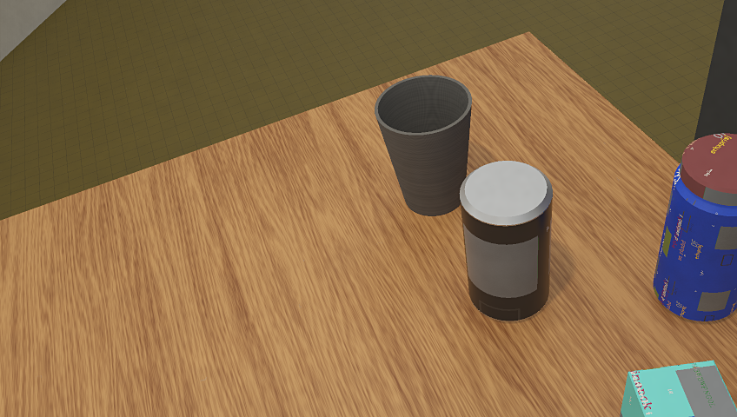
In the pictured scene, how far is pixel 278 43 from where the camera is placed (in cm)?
254.5

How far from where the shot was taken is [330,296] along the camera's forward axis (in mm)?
615

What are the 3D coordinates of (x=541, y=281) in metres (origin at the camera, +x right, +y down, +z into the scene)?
(0.134, 0.057, 0.540)

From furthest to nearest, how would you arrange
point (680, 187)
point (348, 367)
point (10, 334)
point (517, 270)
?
point (10, 334) → point (348, 367) → point (517, 270) → point (680, 187)

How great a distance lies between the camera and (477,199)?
1.636ft

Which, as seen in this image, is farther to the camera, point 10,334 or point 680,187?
point 10,334

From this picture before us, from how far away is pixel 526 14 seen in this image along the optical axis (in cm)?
241.4

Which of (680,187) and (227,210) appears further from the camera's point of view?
(227,210)

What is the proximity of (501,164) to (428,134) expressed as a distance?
0.263 ft

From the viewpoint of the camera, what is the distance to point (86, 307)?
652 millimetres

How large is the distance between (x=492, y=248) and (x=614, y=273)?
0.470 ft

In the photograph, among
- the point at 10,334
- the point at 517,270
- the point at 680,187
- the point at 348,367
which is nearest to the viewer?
the point at 680,187

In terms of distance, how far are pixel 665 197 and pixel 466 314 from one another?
0.22 m

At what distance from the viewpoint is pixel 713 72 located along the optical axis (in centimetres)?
102.9

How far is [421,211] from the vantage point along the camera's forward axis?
0.66m

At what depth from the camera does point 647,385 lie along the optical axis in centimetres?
32.0

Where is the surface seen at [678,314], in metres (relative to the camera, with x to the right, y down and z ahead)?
(0.239, 0.082, 0.539)

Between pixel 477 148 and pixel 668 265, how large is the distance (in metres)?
0.25

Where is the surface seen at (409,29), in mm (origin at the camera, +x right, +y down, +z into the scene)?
(146, -633, 2468)

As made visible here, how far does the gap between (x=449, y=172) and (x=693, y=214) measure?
214 millimetres

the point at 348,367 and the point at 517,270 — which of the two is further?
the point at 348,367

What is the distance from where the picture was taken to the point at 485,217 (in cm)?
48.8

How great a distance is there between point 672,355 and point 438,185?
23.5 cm
